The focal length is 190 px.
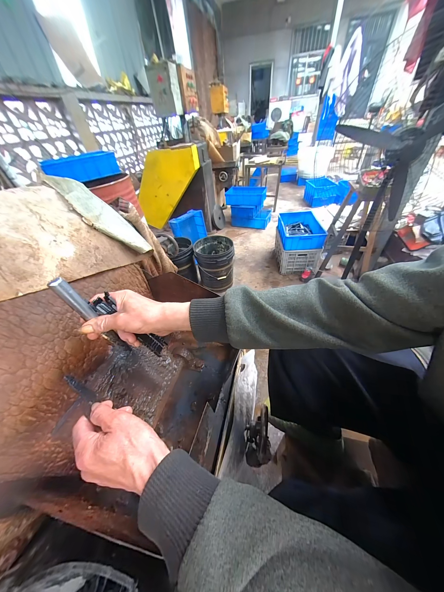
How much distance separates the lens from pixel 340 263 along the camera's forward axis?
6.681ft

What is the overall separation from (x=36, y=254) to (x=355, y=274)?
2.276 m

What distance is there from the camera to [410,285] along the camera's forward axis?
0.196m

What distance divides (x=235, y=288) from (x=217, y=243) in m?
1.687

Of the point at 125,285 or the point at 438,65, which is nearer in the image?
the point at 125,285

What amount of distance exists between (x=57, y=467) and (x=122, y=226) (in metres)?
0.484

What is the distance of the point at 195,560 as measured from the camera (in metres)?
0.142

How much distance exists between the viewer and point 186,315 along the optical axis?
0.961ft

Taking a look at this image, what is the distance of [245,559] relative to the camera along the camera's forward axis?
0.468 ft

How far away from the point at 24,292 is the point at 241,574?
0.412 meters

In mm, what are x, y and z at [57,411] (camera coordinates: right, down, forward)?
(-280, 196, 328)

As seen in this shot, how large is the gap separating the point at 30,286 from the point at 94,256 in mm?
122

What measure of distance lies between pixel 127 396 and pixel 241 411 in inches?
10.31

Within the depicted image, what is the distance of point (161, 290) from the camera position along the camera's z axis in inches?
21.11

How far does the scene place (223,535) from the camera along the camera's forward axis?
155mm

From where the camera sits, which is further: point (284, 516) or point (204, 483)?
point (204, 483)

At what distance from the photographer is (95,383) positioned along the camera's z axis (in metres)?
0.337

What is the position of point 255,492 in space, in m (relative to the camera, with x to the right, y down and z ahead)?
(0.033, 0.197, 0.194)

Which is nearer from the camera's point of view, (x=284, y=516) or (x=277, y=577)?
(x=277, y=577)

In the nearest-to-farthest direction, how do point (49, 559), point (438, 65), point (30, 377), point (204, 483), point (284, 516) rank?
point (284, 516)
point (204, 483)
point (30, 377)
point (49, 559)
point (438, 65)

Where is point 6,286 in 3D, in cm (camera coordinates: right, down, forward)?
(-32.1, -1.5, 28.8)

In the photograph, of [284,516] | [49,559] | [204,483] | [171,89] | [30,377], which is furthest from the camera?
[171,89]

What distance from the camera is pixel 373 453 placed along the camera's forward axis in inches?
16.15
